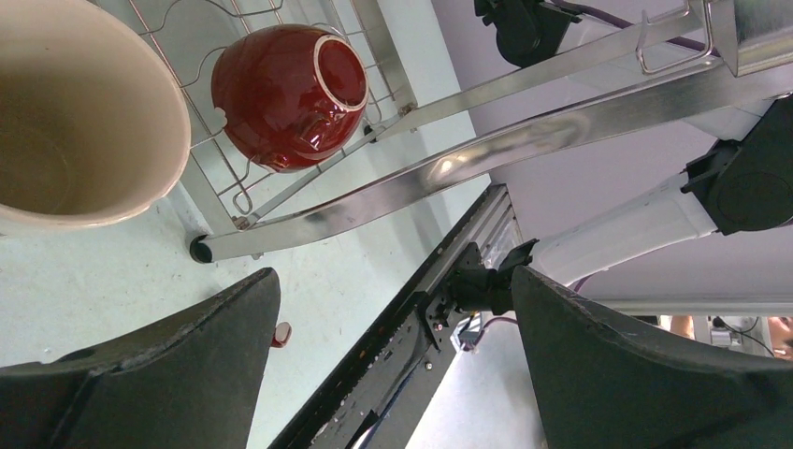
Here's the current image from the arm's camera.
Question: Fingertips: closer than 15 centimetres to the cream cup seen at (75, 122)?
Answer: nope

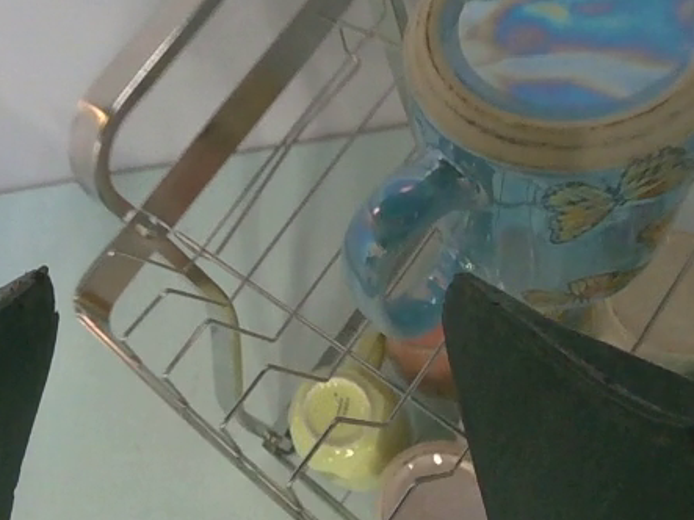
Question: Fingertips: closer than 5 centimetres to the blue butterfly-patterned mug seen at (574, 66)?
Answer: nope

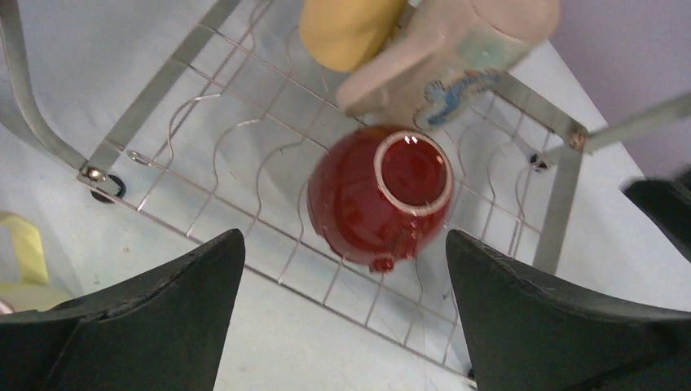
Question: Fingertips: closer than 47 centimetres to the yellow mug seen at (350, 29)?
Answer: yep

